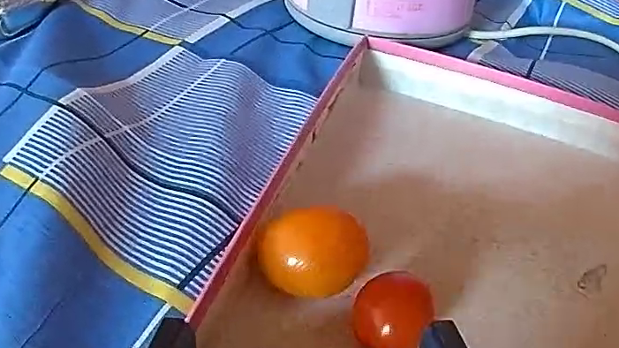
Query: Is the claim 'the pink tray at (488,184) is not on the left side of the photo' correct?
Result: Yes.
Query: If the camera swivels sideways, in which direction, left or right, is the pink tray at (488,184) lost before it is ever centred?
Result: Left.
